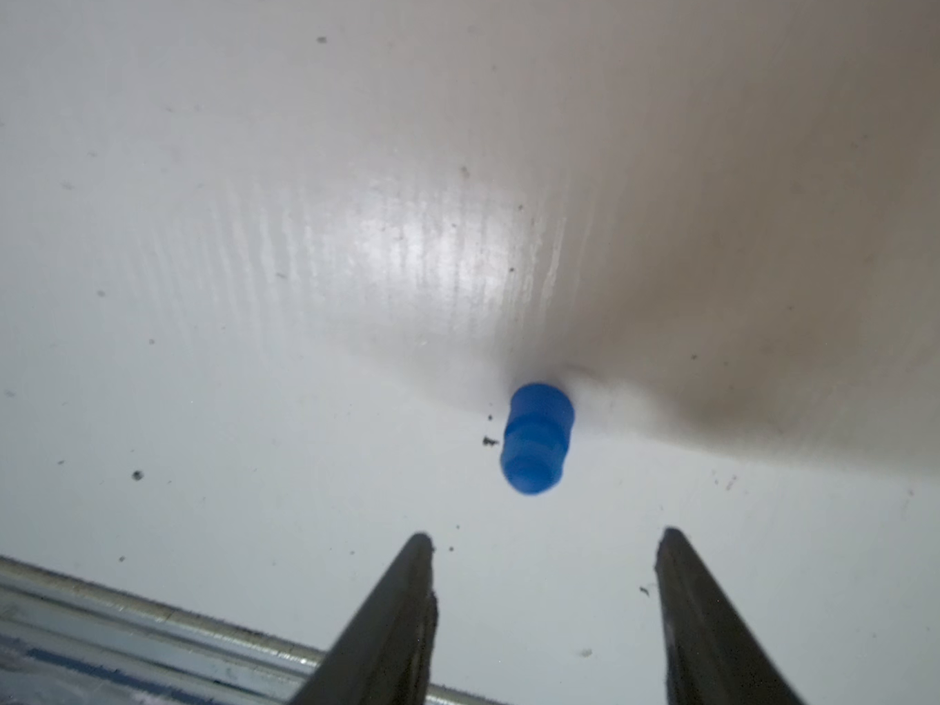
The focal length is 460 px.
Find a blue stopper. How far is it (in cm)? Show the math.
Pixel: (540, 422)
Edge pixels: (504, 433), (568, 445)
Size in pixels = sqrt((568 - 504)^2 + (445 - 433)^2) = 65 px
True size ≈ 1.5 cm
Distance = focal length * true size / size in pixels = 460 * 1.5 / 65 = 10.6 cm
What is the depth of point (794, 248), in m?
0.091
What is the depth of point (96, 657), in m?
0.222
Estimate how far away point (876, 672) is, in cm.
14.3
